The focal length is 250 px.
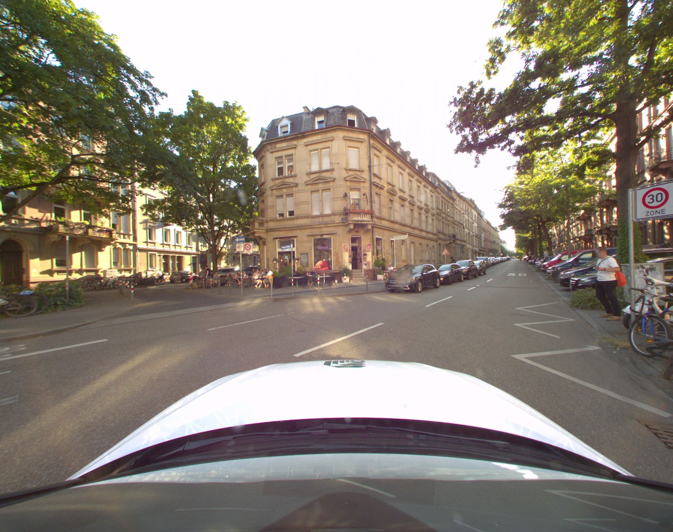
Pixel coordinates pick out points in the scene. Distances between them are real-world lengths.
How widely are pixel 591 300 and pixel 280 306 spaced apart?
10.5m

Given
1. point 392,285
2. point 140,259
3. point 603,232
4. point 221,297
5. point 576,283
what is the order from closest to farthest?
point 576,283 < point 392,285 < point 221,297 < point 140,259 < point 603,232

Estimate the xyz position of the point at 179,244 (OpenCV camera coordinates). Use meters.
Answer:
(-23.05, -2.88, 35.86)

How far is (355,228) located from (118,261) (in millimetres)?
24970

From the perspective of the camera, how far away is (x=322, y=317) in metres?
7.70

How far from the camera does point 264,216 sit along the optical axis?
23224 mm

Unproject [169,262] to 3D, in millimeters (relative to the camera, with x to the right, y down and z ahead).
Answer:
(-22807, -235, 33535)

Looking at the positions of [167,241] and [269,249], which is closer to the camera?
[269,249]

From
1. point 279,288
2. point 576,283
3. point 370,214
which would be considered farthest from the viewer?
point 370,214

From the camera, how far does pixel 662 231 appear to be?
21.9 meters

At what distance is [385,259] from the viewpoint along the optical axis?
20.7 metres

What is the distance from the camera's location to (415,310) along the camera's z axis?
8.11 meters

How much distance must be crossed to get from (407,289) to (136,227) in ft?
102

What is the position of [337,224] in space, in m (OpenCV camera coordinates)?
(-0.32, -3.19, 20.37)

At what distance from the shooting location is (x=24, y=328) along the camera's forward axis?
288 inches

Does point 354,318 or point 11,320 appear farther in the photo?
point 11,320

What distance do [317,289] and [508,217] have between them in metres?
24.7

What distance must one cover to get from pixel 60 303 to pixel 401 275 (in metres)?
14.5

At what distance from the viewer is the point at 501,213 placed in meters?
29.2

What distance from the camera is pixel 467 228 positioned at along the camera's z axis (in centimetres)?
5870

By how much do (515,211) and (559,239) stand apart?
71414 mm

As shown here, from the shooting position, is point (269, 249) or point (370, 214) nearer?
point (370, 214)

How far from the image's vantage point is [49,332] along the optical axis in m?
6.92
